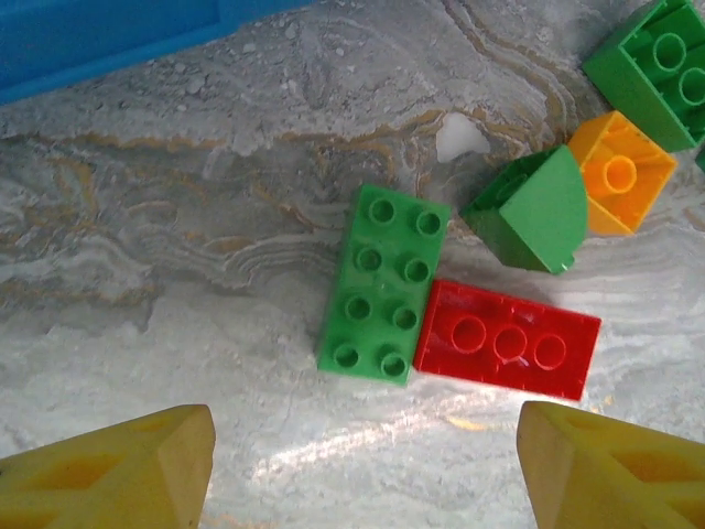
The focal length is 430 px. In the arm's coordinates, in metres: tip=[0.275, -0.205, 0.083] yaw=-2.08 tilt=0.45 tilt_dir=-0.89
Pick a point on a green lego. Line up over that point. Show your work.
Green lego: pixel (394, 236)
Going straight down, the gripper lands at: (337, 367)
Gap right in the image ≈ 0.019 m
Gap up in the image ≈ 0.042 m
Image right, in the arm's axes = (cos(yaw), sin(yaw)) = (cos(-2.08), sin(-2.08)) = (-0.487, -0.873)
Image up, in the arm's axes = (-sin(yaw), cos(yaw)) = (0.873, -0.487)
Move = gap right × image right + gap up × image up = 0.019 × (-0.487, -0.873) + 0.042 × (0.873, -0.487) = (0.027, -0.037) m
Goal = tip + move = (0.275, -0.205) + (0.027, -0.037) = (0.302, -0.242) m
Length of the move = √(0.027² + (-0.037)²) = 0.046 m
Already lined up (within 0.02 m)? 0.046 ≥ 0.02, so no
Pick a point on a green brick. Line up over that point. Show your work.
Green brick: pixel (647, 68)
Going straight down, the gripper lands at: (337, 367)
Gap right in the image ≈ 0.112 m
Gap up in the image ≈ 0.103 m
Image right, in the arm's axes = (cos(yaw), sin(yaw)) = (cos(-2.08), sin(-2.08)) = (-0.487, -0.873)
Image up, in the arm's axes = (-sin(yaw), cos(yaw)) = (0.873, -0.487)
Move = gap right × image right + gap up × image up = 0.112 × (-0.487, -0.873) + 0.103 × (0.873, -0.487) = (0.035, -0.148) m
Goal = tip + move = (0.275, -0.205) + (0.035, -0.148) = (0.310, -0.353) m
Length of the move = √(0.035² + (-0.148)²) = 0.152 m
Already lined up (within 0.02 m)? 0.152 ≥ 0.02, so no
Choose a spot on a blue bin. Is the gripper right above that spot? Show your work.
Blue bin: pixel (57, 43)
Going straight down, the gripper lands at: (337, 367)
Gap right in the image ≈ -0.072 m
Gap up in the image ≈ 0.089 m
Image right, in the arm's axes = (cos(yaw), sin(yaw)) = (cos(-2.08), sin(-2.08)) = (-0.487, -0.873)
Image up, in the arm's axes = (-sin(yaw), cos(yaw)) = (0.873, -0.487)
Move = gap right × image right + gap up × image up = -0.072 × (-0.487, -0.873) + 0.089 × (0.873, -0.487) = (0.113, 0.020) m
Goal = tip + move = (0.275, -0.205) + (0.113, 0.020) = (0.388, -0.185) m
Length of the move = √(0.113² + 0.020²) = 0.115 m
Lined up (within 0.02 m)? 0.115 ≥ 0.02, so no
